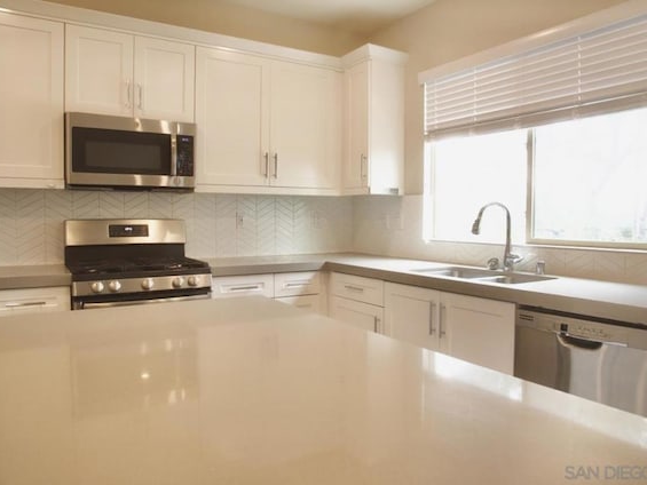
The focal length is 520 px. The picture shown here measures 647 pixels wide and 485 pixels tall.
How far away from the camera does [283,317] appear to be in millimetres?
1483

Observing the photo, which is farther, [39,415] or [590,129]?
[590,129]

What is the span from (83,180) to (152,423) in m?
2.55

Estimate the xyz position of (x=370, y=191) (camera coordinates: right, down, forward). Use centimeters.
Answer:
(33, -36, 367)

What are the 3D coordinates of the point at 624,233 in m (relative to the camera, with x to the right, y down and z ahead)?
(1.50, -0.04, 2.56)

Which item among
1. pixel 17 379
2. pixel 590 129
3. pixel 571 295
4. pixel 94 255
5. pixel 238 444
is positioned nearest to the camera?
pixel 238 444

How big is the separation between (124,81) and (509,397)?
2970mm

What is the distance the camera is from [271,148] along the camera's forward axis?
3.62 m

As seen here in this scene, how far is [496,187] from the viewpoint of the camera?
324 cm

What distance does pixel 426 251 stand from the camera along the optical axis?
362 centimetres

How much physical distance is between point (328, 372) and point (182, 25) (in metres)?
3.30

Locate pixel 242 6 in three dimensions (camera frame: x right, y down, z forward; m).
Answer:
(-0.59, -1.71, 3.80)

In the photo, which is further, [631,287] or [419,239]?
[419,239]

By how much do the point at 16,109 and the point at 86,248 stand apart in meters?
0.89

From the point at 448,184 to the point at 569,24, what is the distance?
4.13 ft

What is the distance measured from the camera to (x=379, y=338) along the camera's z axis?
126 cm

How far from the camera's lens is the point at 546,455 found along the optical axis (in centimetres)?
62

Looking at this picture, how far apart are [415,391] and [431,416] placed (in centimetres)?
11

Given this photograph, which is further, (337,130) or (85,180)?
(337,130)

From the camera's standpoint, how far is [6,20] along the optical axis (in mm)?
2815

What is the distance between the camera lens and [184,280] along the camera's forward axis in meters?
2.95

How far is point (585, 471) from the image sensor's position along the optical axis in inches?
23.1

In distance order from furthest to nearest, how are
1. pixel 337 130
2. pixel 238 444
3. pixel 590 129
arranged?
1. pixel 337 130
2. pixel 590 129
3. pixel 238 444
